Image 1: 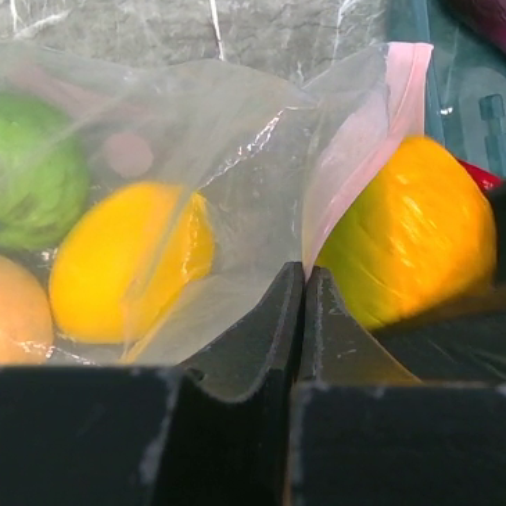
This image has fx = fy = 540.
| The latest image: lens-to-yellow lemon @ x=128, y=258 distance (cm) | 24.3 |
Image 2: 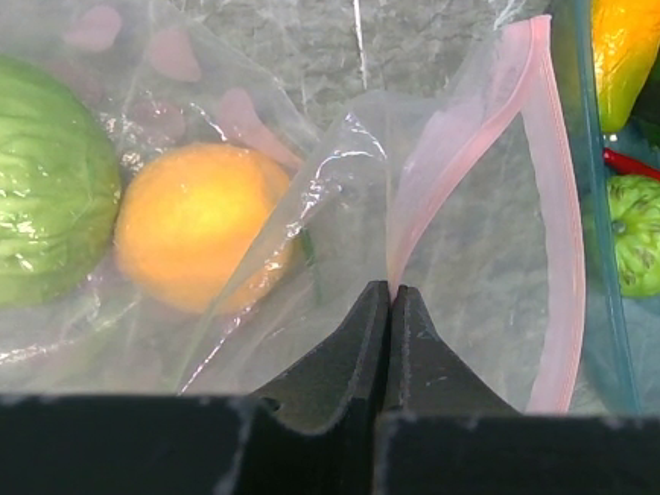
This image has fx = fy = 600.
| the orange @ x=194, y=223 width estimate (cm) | 5.3 |
